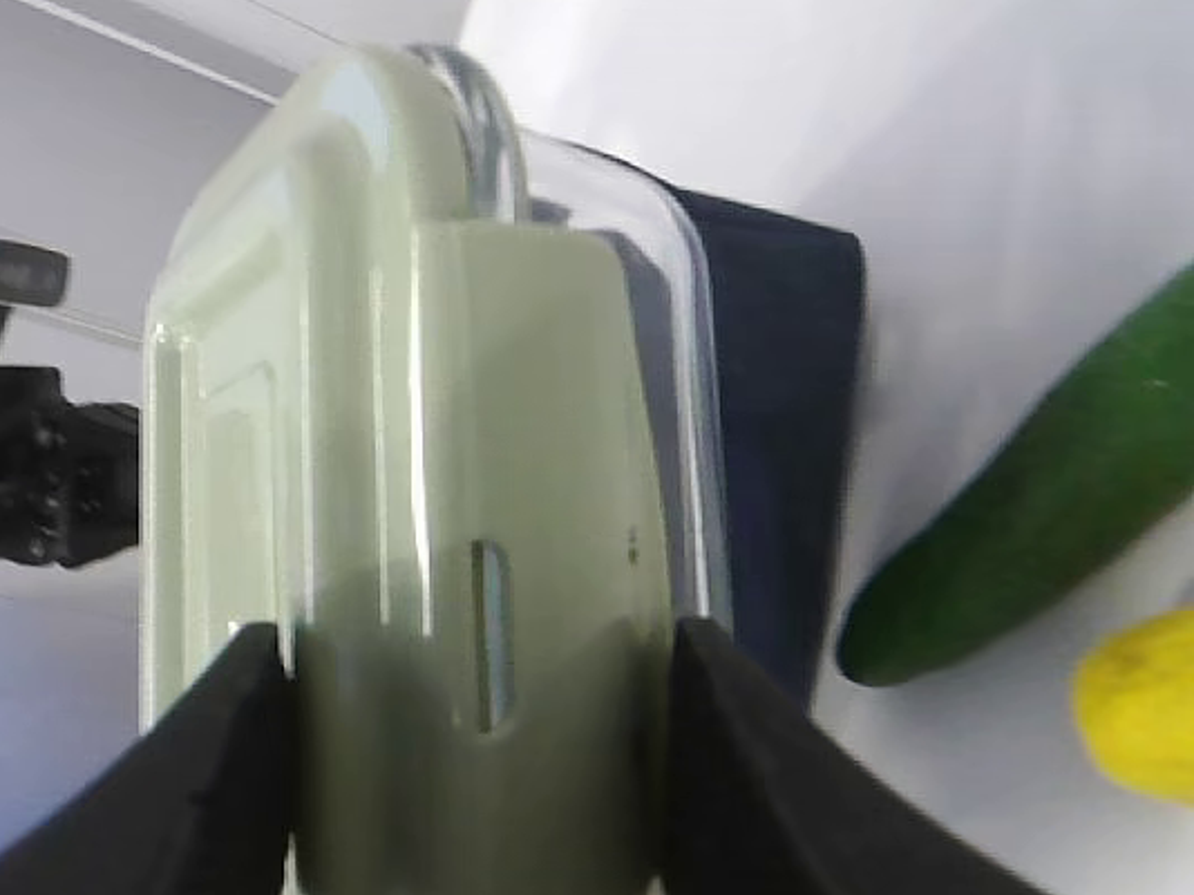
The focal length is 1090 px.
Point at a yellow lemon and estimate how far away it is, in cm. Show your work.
Location: (1136, 681)
Edges: (1134, 627), (1134, 788)
Size in pixels = 788 - 627 = 161 px
Physical size ≈ 3.9 cm
Depth = focal length × physical size / size in pixels = 1090 × 3.9 / 161 = 26.4 cm
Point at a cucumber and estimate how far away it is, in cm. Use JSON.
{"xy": [1096, 464], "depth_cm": 29.5}
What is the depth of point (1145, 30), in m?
0.359
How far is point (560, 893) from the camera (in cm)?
9.8
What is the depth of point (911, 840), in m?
0.077
